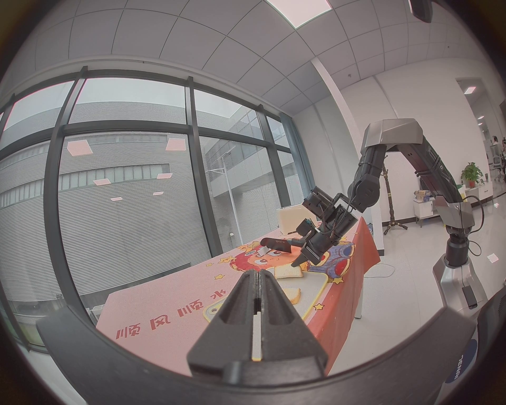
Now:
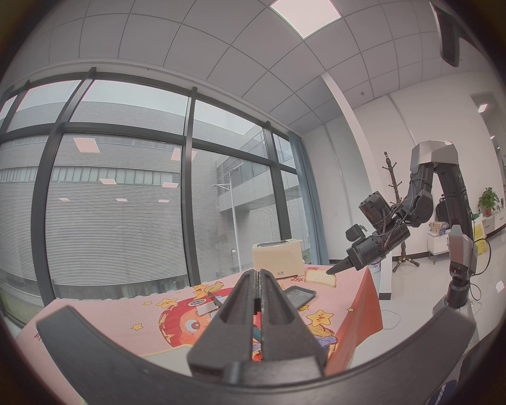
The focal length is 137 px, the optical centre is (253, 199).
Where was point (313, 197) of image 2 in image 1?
[304, 174]
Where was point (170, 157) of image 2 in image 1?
[163, 148]
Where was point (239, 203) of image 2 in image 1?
[235, 186]
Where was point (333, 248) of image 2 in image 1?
hidden
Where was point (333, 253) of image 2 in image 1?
hidden
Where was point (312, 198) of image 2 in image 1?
[302, 174]
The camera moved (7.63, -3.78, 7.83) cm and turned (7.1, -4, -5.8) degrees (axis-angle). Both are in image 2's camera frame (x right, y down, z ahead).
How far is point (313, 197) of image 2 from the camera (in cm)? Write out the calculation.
Same point in image 1: (304, 174)
Lens distortion: small
With the camera's turn undone = (304, 174) rotated by (-7.1, 4, 5.8) degrees = (316, 197)
Parallax in x = 316 - 313 = 3 px, too small to triangulate
Depth by eye: about 257.5 cm
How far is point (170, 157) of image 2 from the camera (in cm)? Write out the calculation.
Same point in image 1: (163, 148)
Lens distortion: too large to triangulate
Depth by eye: about 117.7 cm
